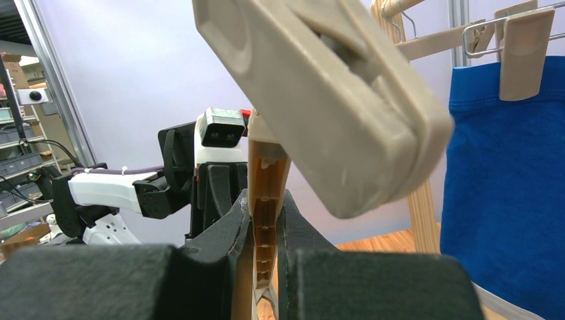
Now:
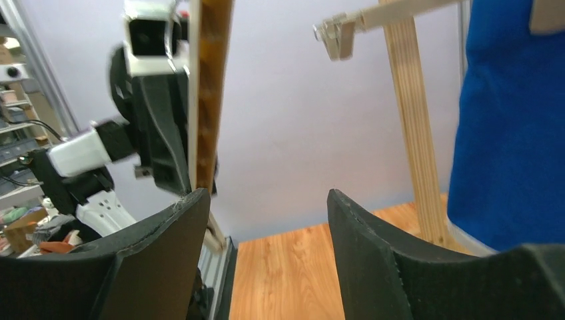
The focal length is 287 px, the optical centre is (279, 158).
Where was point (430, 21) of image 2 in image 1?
[426, 59]
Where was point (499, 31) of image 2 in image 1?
[476, 98]
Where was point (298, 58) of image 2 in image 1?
hidden
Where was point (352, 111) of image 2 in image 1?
hidden
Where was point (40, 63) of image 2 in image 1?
[61, 87]
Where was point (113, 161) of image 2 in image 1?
moved
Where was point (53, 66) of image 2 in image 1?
[72, 90]
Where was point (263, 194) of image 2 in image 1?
hidden
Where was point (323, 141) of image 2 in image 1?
hidden
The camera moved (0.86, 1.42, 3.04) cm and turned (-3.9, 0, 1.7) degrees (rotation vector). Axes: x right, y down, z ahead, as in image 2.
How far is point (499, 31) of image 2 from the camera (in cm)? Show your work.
In image 1: (476, 98)
Lens distortion: small
Corrected for the turn = (476, 98) rotated by (3.9, 0, -1.7) degrees = (477, 71)
Shift in y = 71 - 31 = 40 px
Pixels from centre = 71 - 158 = -87 px
Depth = (focal length * move down - pixels from centre * move ahead) / shift = (287 * 1.42 - (-87) * 3.04) / 40 = (407.54 - (-264.48)) / 40 = 672.02 / 40 = 16.8 cm
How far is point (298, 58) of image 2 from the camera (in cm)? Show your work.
In image 1: hidden, so can't triangulate
Estimated depth ~ 70.8 cm
